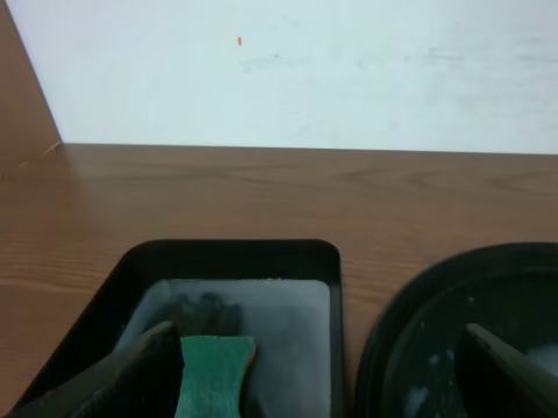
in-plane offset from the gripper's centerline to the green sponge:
Left 2.6 inches; down 4.8 inches
